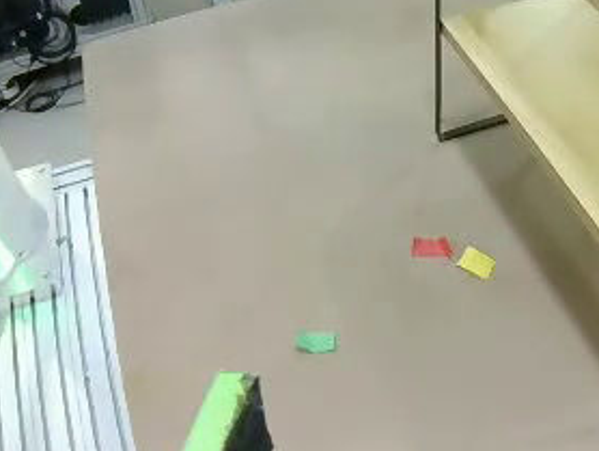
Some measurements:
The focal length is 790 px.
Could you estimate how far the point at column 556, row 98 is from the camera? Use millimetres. Looks like 634 mm.
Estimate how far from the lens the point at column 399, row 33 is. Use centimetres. Estimated at 100.1 cm.
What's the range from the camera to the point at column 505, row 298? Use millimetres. Looks like 703 mm.
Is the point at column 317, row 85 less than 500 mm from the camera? No
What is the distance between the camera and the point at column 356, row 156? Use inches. The point at column 356, row 156 sits about 34.1 in away.
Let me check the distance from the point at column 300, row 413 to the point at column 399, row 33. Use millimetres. It comes to 543 mm.
